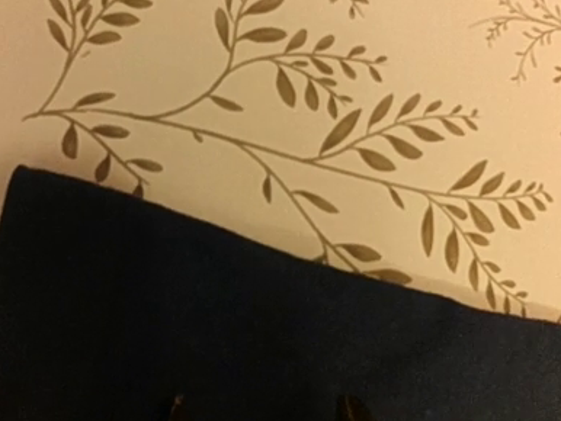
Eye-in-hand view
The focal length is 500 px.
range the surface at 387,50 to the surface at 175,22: 5 centimeters
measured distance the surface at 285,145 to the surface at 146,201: 3 centimeters
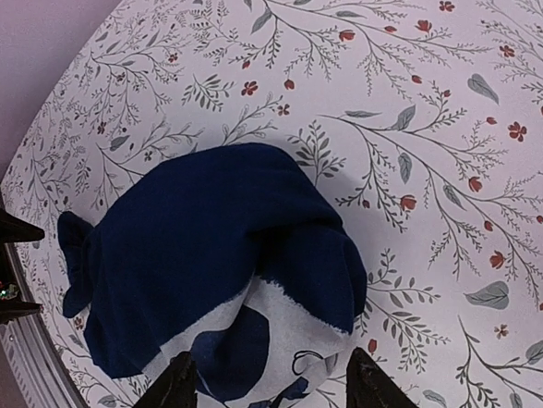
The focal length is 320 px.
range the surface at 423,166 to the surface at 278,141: 12 centimeters
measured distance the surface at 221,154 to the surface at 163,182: 4 centimeters
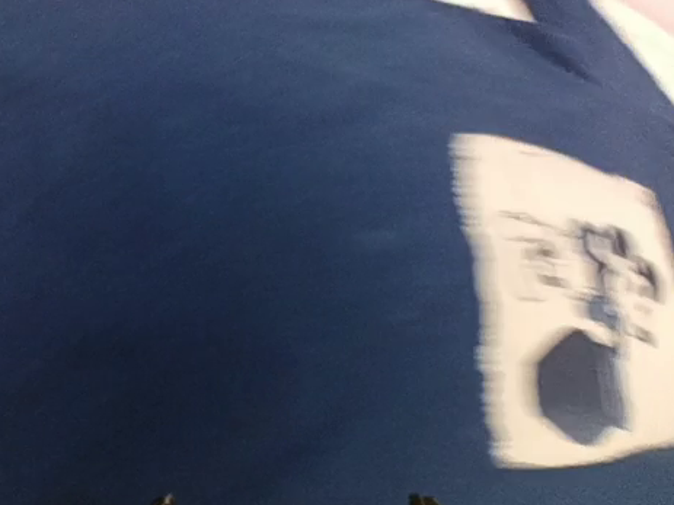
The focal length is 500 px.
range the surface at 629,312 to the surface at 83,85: 31 centimeters
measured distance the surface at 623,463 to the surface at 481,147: 18 centimeters
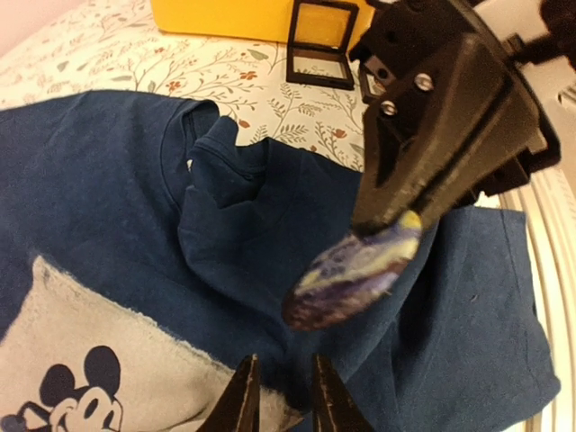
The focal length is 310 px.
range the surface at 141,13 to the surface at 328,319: 53 centimeters
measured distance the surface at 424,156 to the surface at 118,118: 25 centimeters
